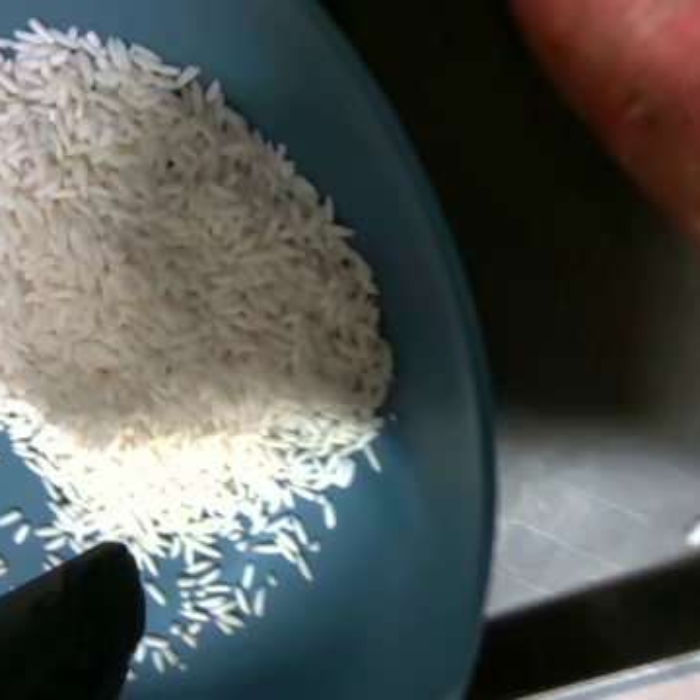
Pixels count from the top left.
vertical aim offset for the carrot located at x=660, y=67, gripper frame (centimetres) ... 6.9 up
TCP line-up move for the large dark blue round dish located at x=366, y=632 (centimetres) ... 1.3 left / 3.7 down
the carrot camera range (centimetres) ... 9.5
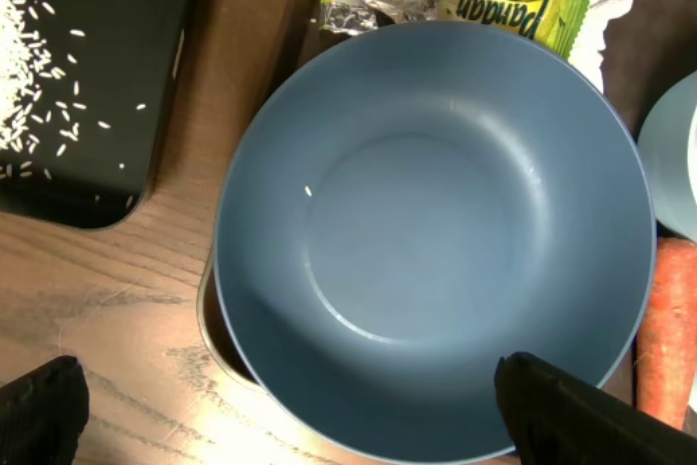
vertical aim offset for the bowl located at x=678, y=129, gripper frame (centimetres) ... 2.2 up
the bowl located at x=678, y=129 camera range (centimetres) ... 20.7
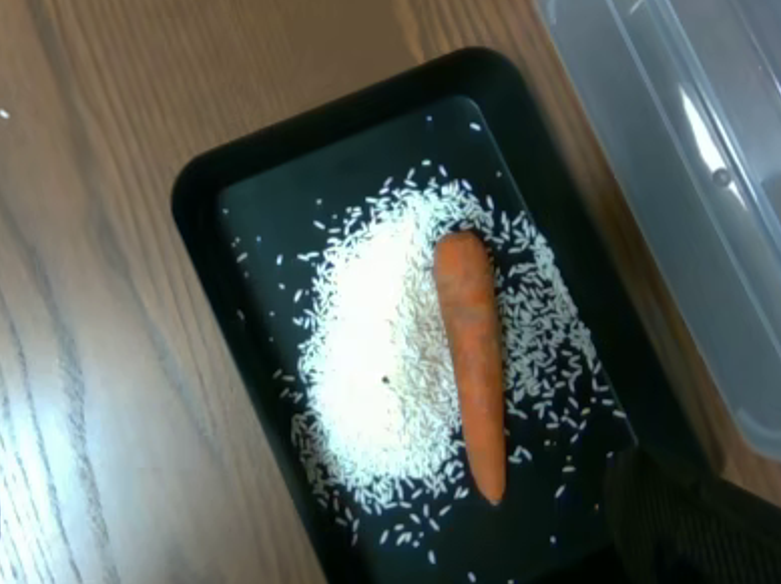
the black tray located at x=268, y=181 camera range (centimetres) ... 35.2
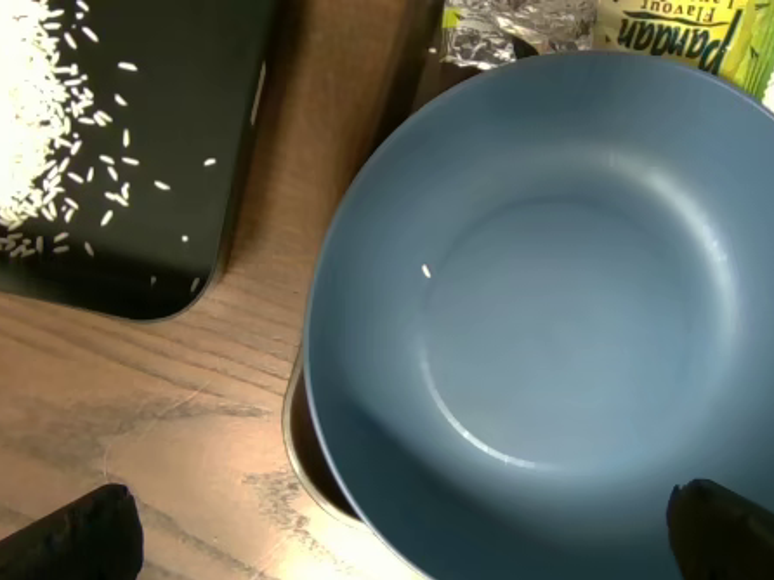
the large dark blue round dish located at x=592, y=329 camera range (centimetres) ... 24.2
